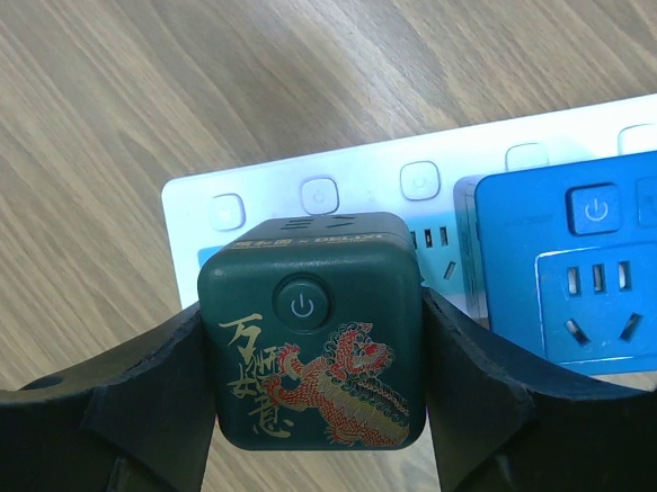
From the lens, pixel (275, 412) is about 4.6 inches away.
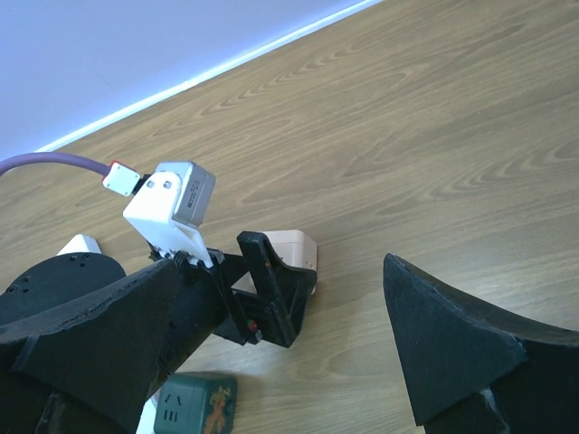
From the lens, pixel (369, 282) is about 14.3 inches away.
